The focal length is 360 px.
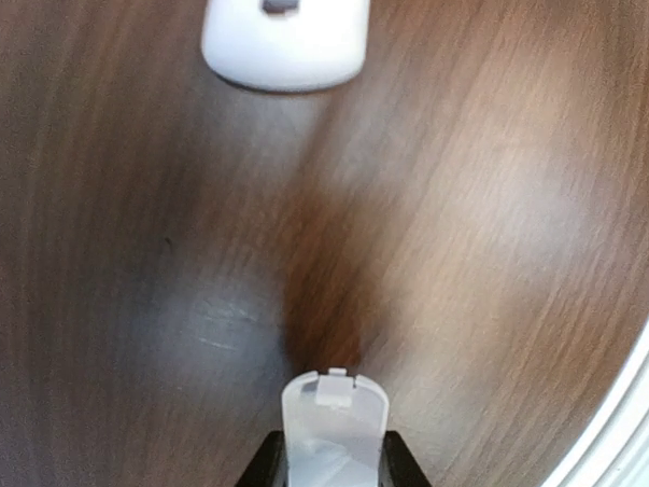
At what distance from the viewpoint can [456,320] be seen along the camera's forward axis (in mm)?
111

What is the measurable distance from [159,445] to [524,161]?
17.2 cm

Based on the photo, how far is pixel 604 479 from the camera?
0.404 ft

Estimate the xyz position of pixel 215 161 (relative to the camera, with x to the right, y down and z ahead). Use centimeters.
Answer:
(-3.3, -2.5, 10.4)

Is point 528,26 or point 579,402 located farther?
point 579,402

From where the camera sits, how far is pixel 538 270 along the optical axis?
0.352 feet

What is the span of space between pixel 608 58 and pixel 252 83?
126mm

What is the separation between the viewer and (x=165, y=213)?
0.107m

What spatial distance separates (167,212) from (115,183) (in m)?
0.022

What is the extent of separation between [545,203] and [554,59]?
0.050 metres

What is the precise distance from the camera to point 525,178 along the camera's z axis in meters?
0.102

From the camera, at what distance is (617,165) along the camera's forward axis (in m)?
0.100

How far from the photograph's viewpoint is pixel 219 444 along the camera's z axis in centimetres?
12.1

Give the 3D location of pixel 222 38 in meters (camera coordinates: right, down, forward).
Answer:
(-0.027, -0.054, 0.083)

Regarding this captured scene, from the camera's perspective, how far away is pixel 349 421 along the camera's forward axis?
0.261 feet

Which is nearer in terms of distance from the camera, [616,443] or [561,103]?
[561,103]

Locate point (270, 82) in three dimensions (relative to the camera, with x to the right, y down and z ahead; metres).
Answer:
(-0.015, -0.044, 0.091)

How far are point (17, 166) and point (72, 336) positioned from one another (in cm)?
7.1

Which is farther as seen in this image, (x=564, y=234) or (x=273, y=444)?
(x=564, y=234)

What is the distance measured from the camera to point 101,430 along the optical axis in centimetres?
12.3

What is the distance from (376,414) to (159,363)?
8.0 cm
